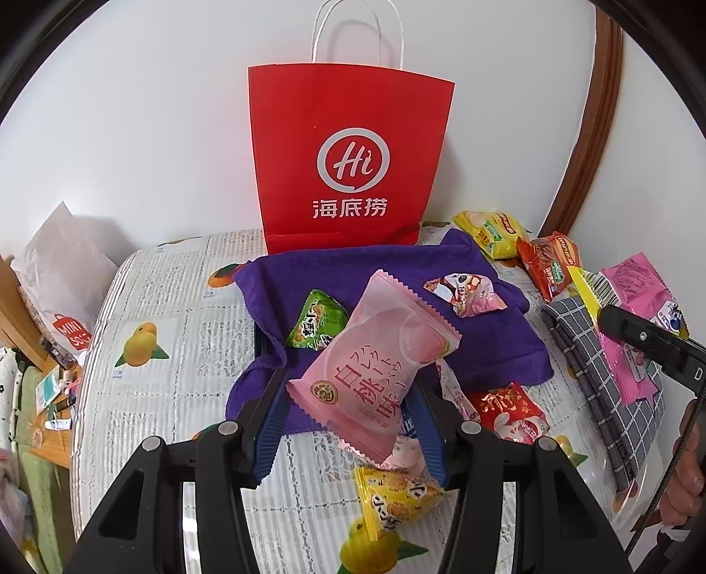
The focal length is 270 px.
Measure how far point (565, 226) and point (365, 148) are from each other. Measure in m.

0.622 metres

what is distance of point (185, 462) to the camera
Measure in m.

0.061 metres

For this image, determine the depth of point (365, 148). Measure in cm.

27.0 centimetres

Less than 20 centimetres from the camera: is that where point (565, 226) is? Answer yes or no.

No

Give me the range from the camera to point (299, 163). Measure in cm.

27.1 centimetres

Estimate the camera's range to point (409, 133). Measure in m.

0.262 metres

